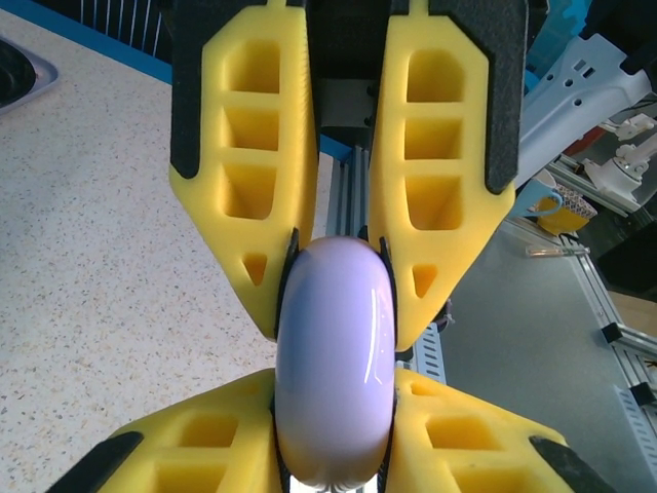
please estimate depth for the case at (x=334, y=349)
A: 14cm
B: 9cm
C: 6cm
Answer:
C
please estimate depth for point (x=88, y=82)
A: 29cm
B: 170cm
C: 53cm
D: 95cm
Answer:
C
please estimate depth for point (x=63, y=323)
A: 69cm
B: 33cm
Answer:
B
please estimate depth for point (x=204, y=334)
A: 38cm
B: 163cm
C: 18cm
D: 79cm
Answer:
A
please estimate depth for point (x=379, y=149)
A: 30cm
B: 15cm
C: 8cm
Answer:
C
please estimate depth for point (x=559, y=384)
A: 110cm
B: 29cm
C: 214cm
D: 57cm
Answer:
D
